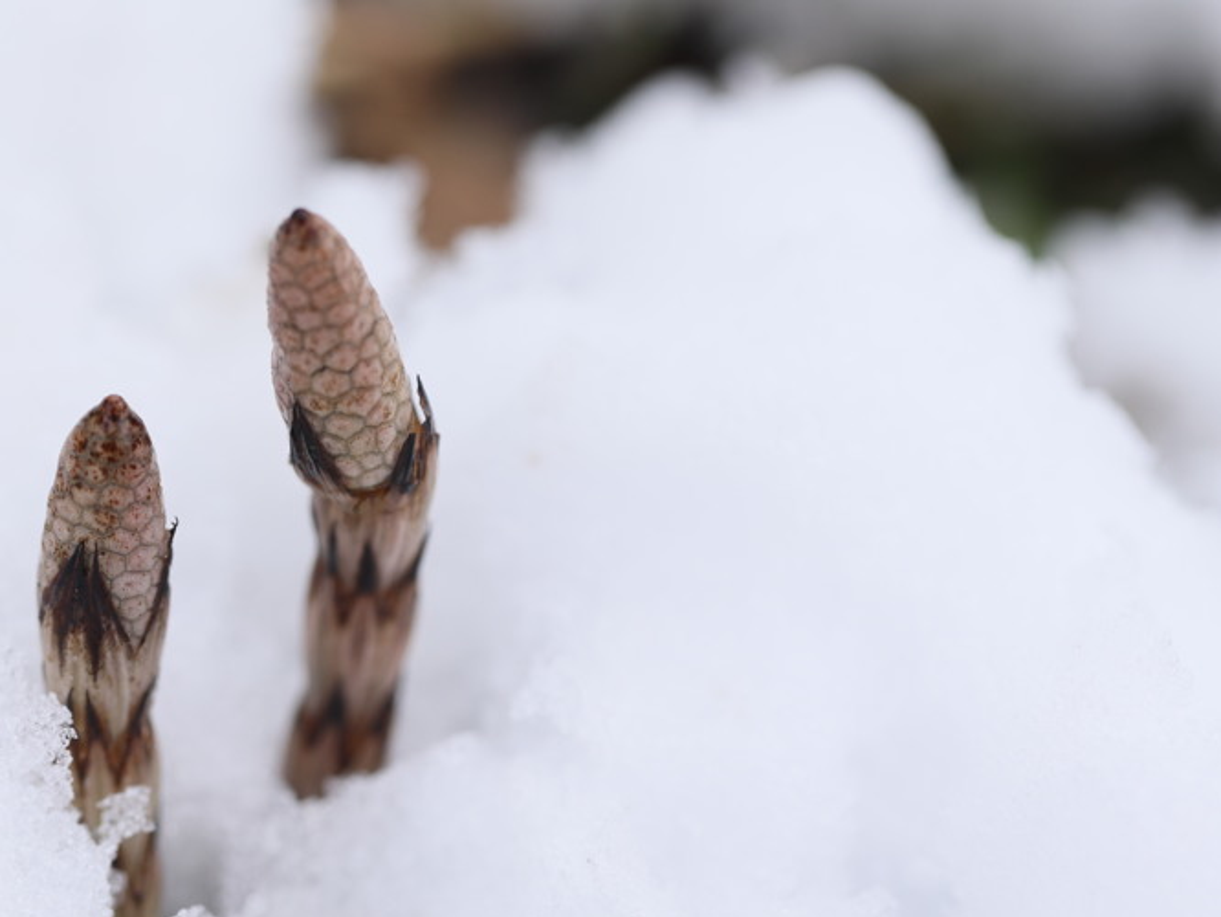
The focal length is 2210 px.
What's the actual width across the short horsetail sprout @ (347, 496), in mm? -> 11 mm
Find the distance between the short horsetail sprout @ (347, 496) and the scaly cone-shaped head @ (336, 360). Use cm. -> 2.0 cm
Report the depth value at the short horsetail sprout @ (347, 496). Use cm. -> 20.8 cm
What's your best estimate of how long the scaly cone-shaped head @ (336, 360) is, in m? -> 0.025 m
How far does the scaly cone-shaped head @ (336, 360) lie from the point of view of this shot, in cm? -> 19.1 cm
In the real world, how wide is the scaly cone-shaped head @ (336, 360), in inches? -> 0.4 in
